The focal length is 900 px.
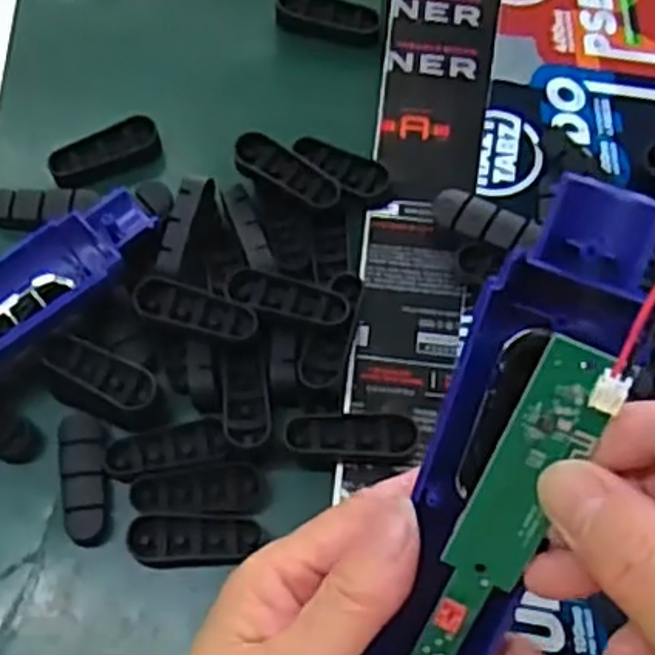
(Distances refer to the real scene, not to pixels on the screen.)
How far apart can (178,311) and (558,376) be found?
0.579 feet

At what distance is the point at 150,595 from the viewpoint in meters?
0.316

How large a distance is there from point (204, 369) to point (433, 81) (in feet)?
0.542

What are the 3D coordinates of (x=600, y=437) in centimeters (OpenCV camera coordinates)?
(6.1, 2.5, 20.5)

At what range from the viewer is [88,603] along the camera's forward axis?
0.314 metres

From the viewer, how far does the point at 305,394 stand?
33.8 centimetres

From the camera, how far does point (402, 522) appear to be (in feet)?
0.772

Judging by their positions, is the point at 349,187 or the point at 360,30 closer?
the point at 349,187

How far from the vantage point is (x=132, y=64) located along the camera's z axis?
1.380 feet

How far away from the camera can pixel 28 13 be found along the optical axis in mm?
425

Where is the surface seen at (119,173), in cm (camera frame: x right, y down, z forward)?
(-9.1, -6.7, 39.5)

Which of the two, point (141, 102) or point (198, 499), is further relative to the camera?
point (141, 102)

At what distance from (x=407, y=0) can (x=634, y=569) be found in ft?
0.980

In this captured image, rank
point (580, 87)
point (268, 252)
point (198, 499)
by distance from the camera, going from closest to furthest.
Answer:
point (198, 499) < point (268, 252) < point (580, 87)

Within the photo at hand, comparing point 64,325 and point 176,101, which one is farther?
point 176,101

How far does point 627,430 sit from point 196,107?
278mm

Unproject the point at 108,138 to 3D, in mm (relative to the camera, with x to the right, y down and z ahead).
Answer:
(-94, -81, 389)

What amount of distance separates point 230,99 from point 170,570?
21.7 centimetres

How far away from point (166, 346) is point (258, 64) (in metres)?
0.155

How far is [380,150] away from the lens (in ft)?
1.270

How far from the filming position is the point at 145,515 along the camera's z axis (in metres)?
0.321

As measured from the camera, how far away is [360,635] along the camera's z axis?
228 mm

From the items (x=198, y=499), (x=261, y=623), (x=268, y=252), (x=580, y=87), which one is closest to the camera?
(x=261, y=623)
